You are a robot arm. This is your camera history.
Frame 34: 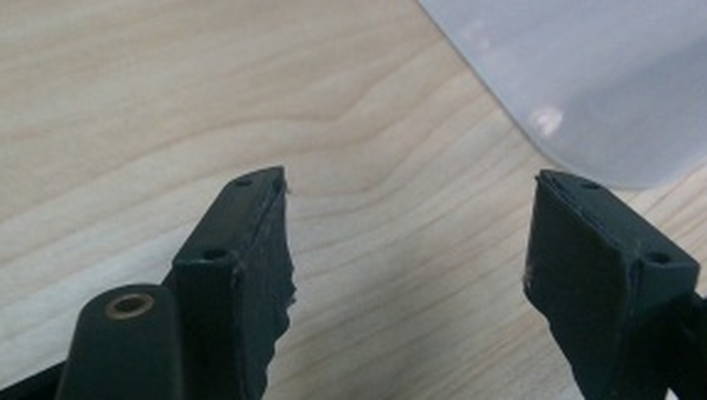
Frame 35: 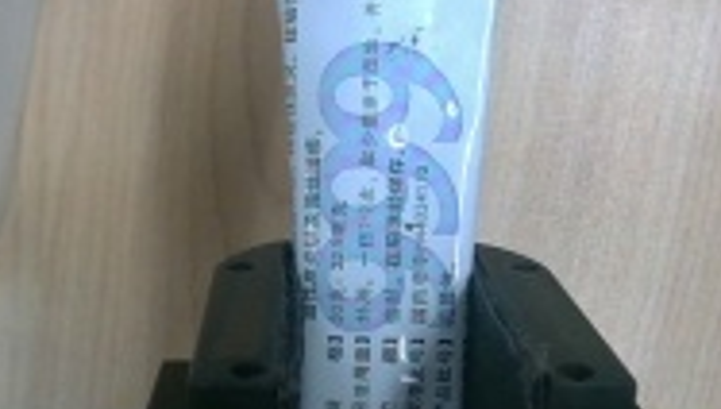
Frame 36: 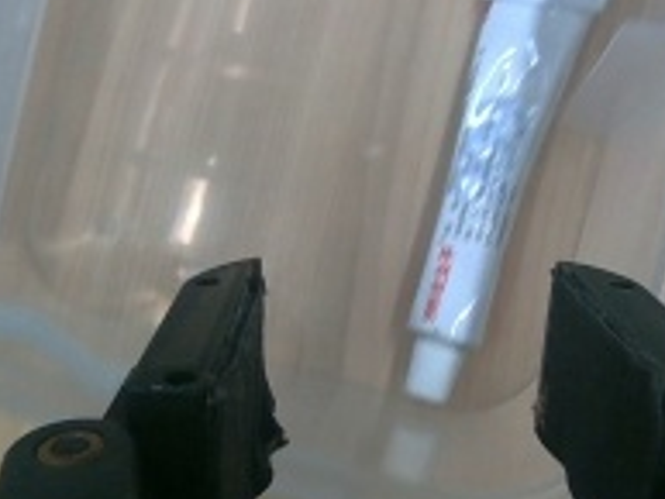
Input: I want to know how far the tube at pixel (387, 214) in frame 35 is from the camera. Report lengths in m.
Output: 0.093
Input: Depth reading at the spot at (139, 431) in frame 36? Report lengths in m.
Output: 0.074
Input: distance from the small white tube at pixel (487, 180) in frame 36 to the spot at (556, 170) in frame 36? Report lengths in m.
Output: 0.021
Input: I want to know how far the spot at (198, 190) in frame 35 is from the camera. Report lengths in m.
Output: 0.169
